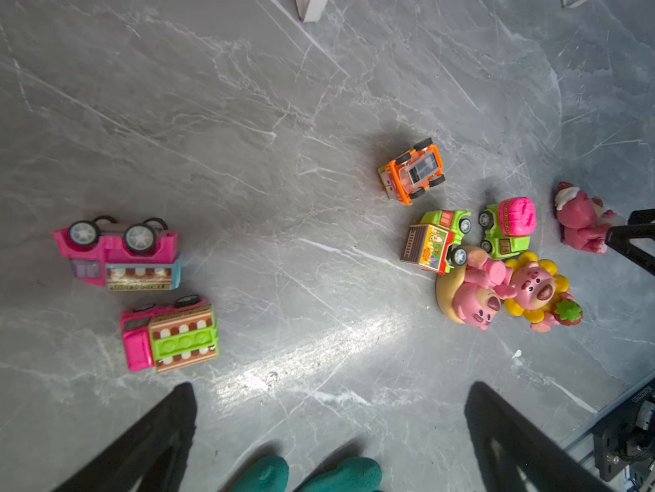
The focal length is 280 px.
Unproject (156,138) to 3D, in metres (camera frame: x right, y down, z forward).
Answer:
(-0.098, -0.058, 0.159)

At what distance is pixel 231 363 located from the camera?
0.599 feet

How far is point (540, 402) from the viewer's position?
0.297 m

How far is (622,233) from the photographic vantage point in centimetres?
22.7

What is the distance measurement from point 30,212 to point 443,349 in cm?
29.3

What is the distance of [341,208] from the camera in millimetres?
201

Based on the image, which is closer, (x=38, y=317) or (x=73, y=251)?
(x=73, y=251)

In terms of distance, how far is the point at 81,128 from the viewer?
14.7 centimetres

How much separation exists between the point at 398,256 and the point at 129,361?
0.181 m

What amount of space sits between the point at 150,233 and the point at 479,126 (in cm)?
26.2

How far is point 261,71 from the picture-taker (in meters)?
0.176

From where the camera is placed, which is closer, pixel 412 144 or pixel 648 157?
pixel 412 144

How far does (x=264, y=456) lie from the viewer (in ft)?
0.638

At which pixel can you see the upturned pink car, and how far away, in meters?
(120,251), 0.136 meters

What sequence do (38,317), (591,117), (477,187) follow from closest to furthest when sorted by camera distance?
(38,317)
(477,187)
(591,117)

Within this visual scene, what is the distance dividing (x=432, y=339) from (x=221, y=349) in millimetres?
170

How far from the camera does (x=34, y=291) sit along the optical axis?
0.479 feet

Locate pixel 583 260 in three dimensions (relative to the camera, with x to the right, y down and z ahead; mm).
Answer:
(291, 15, 307)
